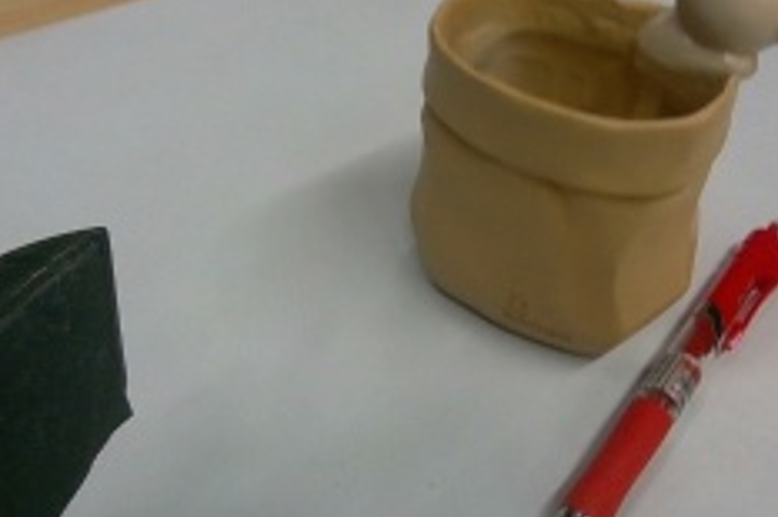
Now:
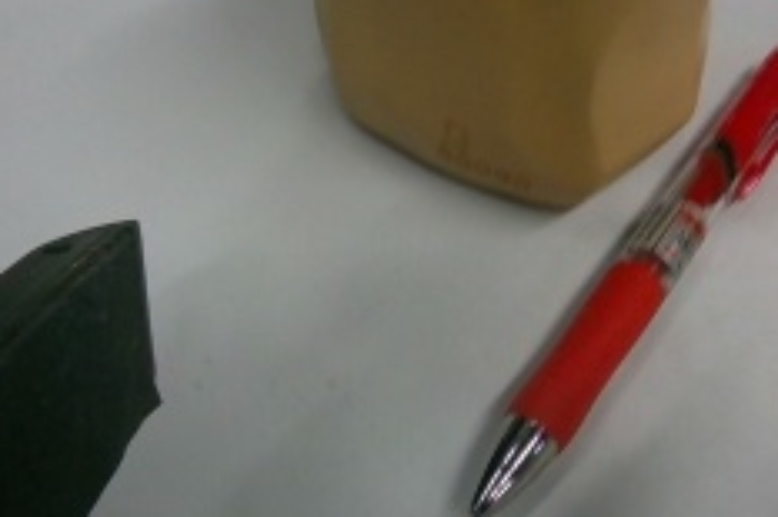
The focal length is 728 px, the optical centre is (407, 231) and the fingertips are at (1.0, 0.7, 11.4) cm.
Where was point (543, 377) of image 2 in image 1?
[586, 482]
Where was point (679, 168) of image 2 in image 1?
[679, 327]
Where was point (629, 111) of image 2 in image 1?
[640, 292]
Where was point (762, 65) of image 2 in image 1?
[743, 243]
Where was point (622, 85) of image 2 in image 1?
[635, 273]
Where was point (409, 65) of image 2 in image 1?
[484, 254]
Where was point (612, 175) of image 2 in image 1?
[629, 333]
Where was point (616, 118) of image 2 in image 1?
[631, 296]
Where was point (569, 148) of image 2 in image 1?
[599, 315]
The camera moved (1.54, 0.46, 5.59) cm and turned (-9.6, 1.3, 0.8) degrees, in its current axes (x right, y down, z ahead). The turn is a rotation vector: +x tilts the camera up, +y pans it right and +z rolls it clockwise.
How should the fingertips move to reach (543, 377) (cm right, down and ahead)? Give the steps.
Same point in image 1: (586, 482)
Lens distortion: small
Without the rotation = (586, 482) rotated by (9.6, -1.3, -0.8) degrees = (564, 349)
Parallax in y = 349 - 377 = -28 px
Pixels from centre = 349 - 231 = 118 px
Depth = (focal length * move down - pixels from centre * move ahead) / parallax = (728 * 0.46 - 118 * 5.59) / (-28) = (334.88 - 659.62) / (-28) = -324.74 / (-28) = 11.6 cm
Right of the camera = (x - centre x) * depth / focal length = (543 - 407) * 11.6 / 728 = 2.2 cm
Down from the camera = (y - centre y) * depth / focal length = (377 - 231) * 11.6 / 728 = 2.3 cm
Offset = (right, down, depth) - fingertips = (2.2, 2.3, 11.6) - (1.0, 0.7, 11.4) = (1.2, 1.6, 0.2) cm
Between the fingers? maybe
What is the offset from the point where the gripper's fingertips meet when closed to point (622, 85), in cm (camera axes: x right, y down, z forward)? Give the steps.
Same point in image 1: (635, 273)
Lens distortion: small
Without the rotation = (635, 273) rotated by (9.6, -1.3, -0.8) degrees = (618, 148)
Parallax in y = 148 - 85 = 63 px
Pixels from centre = 148 - 231 = -83 px
Depth = (focal length * move down - pixels from centre * move ahead) / parallax = (728 * 0.46 - (-83) * 5.59) / 63 = (334.88 - (-463.97)) / 63 = 798.85 / 63 = 12.7 cm
Right of the camera = (x - centre x) * depth / focal length = (622 - 407) * 12.7 / 728 = 3.8 cm
Down from the camera = (y - centre y) * depth / focal length = (85 - 231) * 12.7 / 728 = -2.5 cm
Offset = (right, down, depth) - fingertips = (3.8, -2.5, 12.7) - (1.0, 0.7, 11.4) = (2.8, -3.2, 1.3) cm
Between the fingers? no
